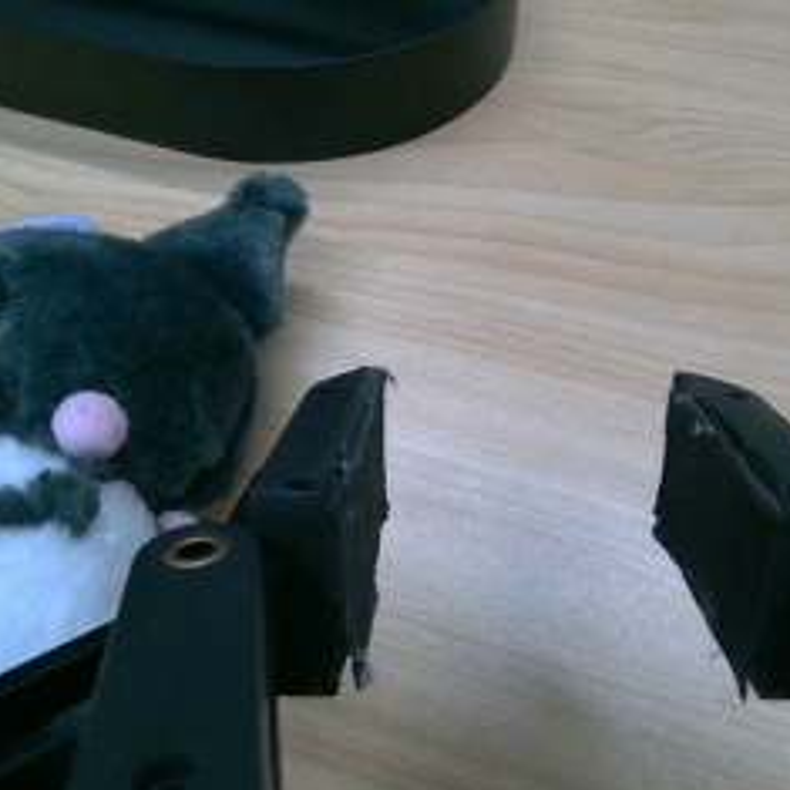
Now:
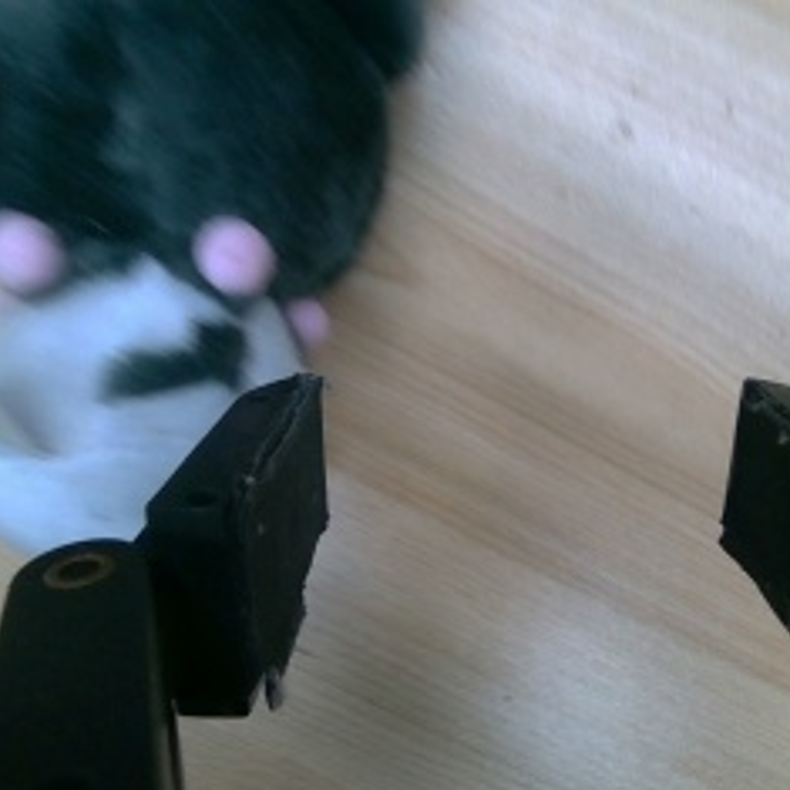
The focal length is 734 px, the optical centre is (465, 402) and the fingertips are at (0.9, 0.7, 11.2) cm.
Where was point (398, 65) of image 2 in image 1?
[262, 320]
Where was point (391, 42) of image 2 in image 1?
[257, 302]
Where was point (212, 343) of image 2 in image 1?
[57, 491]
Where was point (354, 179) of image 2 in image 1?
[218, 383]
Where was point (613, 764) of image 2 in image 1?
out of view
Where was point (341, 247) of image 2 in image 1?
[215, 450]
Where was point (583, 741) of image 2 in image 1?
out of view
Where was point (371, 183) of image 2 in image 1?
[241, 396]
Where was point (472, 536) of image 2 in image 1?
out of view
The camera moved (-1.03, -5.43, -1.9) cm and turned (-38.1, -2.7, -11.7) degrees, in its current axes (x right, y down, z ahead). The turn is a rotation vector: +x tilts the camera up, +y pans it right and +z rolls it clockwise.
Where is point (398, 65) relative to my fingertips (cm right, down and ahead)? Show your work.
In image 1: (262, 320)
Lens distortion: small
With the camera's turn undone = (262, 320) rotated by (38.1, 2.7, 11.7) degrees = (318, -371)
Parallax in y = -371 − 65 = -436 px
Pixels from centre = -371 − 402 = -773 px
Depth = (focal length × move down − pixels from centre × move ahead) / parallax = (734 × (-5.43) − (-773) × (-1.9)) / (-436) = (-3985.62 − 1468.7) / (-436) = -5454.32 / (-436) = 12.5 cm
Right of the camera = (x − centre x) × depth / focal length = (398 − 465) × 12.5 / 734 = -1.1 cm
Down from the camera = (y − centre y) × depth / focal length = (65 − 402) × 12.5 / 734 = -5.7 cm
From the fingertips = (right, down, depth) − fingertips = (-1.1, -5.7, 12.5) − (0.9, 0.7, 11.2) = (-2.0, -6.4, 1.3) cm
Between the fingers? no
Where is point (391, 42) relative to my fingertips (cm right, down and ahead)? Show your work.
In image 1: (257, 302)
Lens distortion: small
With the camera's turn undone = (257, 302) rotated by (38.1, 2.7, 11.7) degrees = (312, -409)
Parallax in y = -409 − 42 = -451 px
Pixels from centre = -409 − 402 = -811 px
Depth = (focal length × move down − pixels from centre × move ahead) / parallax = (734 × (-5.43) − (-811) × (-1.9)) / (-451) = (-3985.62 − 1540.9) / (-451) = -5526.52 / (-451) = 12.3 cm
Right of the camera = (x − centre x) × depth / focal length = (391 − 465) × 12.3 / 734 = -1.2 cm
Down from the camera = (y − centre y) × depth / focal length = (42 − 402) × 12.3 / 734 = -6.0 cm
From the fingertips = (right, down, depth) − fingertips = (-1.2, -6.0, 12.3) − (0.9, 0.7, 11.2) = (-2.1, -6.7, 1.1) cm
Between the fingers? no
